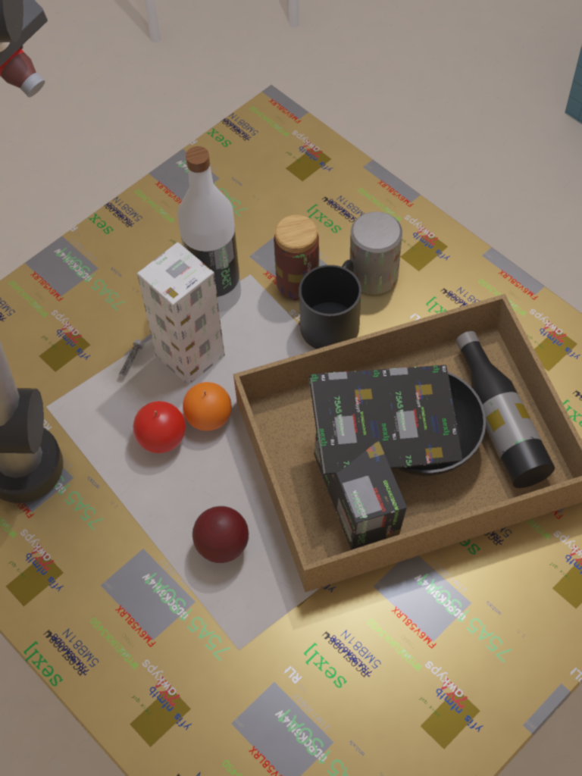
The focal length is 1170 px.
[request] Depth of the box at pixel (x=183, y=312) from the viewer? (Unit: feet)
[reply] 5.0 ft.
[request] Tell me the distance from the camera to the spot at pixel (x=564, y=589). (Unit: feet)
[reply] 4.9 ft.
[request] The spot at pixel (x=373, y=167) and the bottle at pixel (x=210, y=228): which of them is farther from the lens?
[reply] The spot at pixel (x=373, y=167).
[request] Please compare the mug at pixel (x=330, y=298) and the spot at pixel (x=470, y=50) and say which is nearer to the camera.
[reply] The mug at pixel (x=330, y=298).
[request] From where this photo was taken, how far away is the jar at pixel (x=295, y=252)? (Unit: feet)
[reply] 5.4 ft.
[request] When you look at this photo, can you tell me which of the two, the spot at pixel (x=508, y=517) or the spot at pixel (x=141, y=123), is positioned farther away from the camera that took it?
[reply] The spot at pixel (x=141, y=123).
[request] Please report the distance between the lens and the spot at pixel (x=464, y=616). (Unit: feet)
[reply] 4.9 ft.
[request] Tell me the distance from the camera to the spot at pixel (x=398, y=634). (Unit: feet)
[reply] 4.8 ft.
